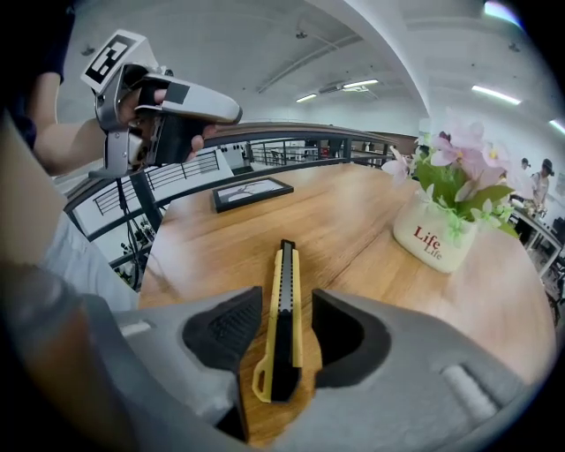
Prompt: camera-to-wooden counter @ (352, 229) minus camera-to-pixel (176, 156)? I need it in m. Use a full sentence.
Response: The difference in camera distance, the wooden counter @ (352, 229) minus pixel (176, 156), is 0.081 m.

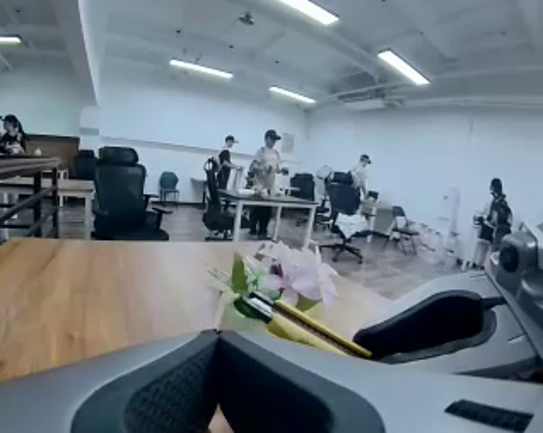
Prompt: camera-to-pixel (239, 217) minus camera-to-knife @ (313, 329)? I need it in m. Use a full sentence.
Response: The difference in camera distance, pixel (239, 217) minus the knife @ (313, 329), is 2.709 m.

